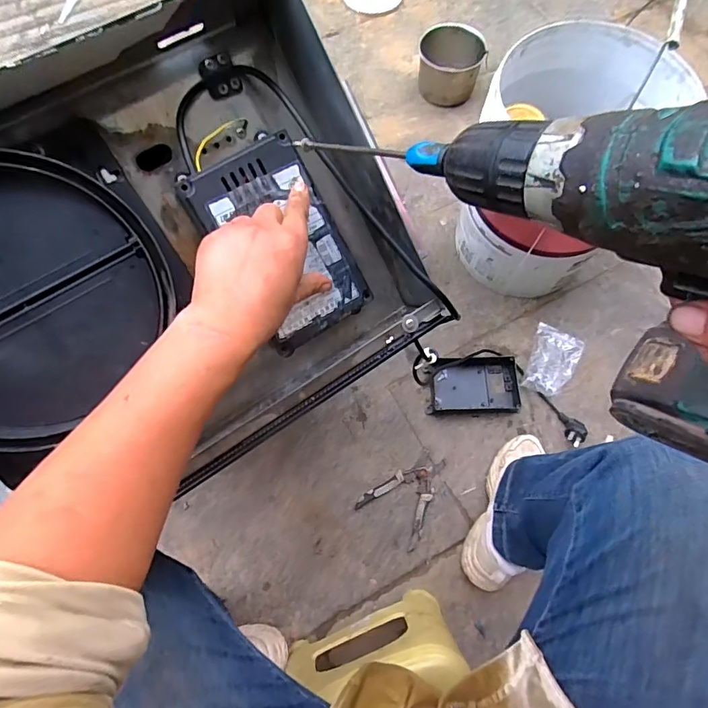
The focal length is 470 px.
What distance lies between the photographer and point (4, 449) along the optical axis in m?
0.326

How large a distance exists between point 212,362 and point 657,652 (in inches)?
16.10

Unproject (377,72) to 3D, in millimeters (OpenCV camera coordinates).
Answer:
(61, -735, 1238)

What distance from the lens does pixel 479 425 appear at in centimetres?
88.6

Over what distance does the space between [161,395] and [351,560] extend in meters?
0.612

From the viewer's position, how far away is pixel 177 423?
11.02 inches

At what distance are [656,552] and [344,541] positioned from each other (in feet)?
1.684

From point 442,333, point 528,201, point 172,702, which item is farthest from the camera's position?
point 442,333

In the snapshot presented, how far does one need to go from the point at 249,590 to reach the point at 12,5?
1.644m

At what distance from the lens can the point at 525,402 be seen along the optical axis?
90.5 centimetres

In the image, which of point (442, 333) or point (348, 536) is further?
point (442, 333)

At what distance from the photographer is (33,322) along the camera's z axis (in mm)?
333

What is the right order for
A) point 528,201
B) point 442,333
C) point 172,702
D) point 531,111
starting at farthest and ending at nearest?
point 442,333
point 531,111
point 172,702
point 528,201

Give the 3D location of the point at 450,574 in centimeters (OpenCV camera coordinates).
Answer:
(16.1, 36.7, 79.2)

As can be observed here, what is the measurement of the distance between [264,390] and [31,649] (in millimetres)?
275

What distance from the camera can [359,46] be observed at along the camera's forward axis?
4.196 feet

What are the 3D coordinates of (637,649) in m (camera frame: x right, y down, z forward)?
(0.228, 0.237, 0.381)

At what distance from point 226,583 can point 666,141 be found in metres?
0.818

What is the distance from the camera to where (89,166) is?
1.245ft

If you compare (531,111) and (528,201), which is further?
(531,111)

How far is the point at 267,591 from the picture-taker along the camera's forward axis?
77.2 centimetres

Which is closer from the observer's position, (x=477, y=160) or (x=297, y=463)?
(x=477, y=160)

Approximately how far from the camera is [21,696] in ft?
0.624
